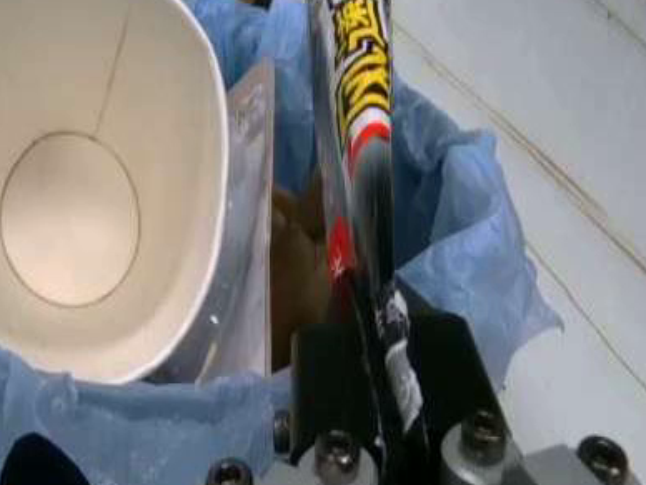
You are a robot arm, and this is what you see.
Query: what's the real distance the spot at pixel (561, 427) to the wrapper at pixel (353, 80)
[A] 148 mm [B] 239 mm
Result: B
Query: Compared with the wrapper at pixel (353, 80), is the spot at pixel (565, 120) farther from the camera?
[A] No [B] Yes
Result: B
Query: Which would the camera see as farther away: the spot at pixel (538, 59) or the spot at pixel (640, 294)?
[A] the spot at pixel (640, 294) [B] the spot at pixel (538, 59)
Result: B
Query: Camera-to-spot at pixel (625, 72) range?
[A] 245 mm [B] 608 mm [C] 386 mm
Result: B
